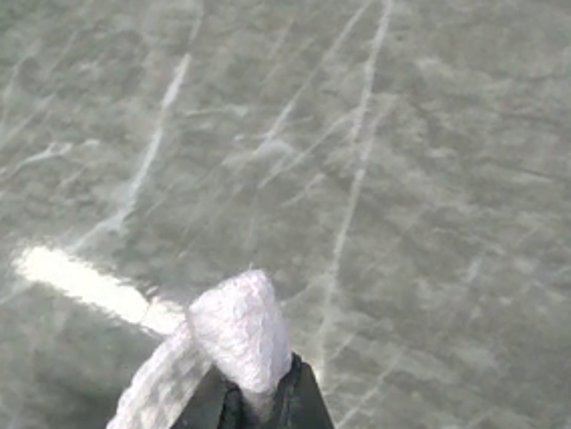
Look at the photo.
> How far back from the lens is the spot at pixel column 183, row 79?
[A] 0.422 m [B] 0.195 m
A
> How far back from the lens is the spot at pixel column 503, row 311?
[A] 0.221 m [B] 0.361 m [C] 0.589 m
B
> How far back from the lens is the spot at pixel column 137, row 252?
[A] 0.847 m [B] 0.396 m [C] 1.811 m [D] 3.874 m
B
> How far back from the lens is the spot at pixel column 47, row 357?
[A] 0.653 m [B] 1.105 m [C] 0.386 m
C
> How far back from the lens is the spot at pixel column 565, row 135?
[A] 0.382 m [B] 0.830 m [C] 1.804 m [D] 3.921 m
A
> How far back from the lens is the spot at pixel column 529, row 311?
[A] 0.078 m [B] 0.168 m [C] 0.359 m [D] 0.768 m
C
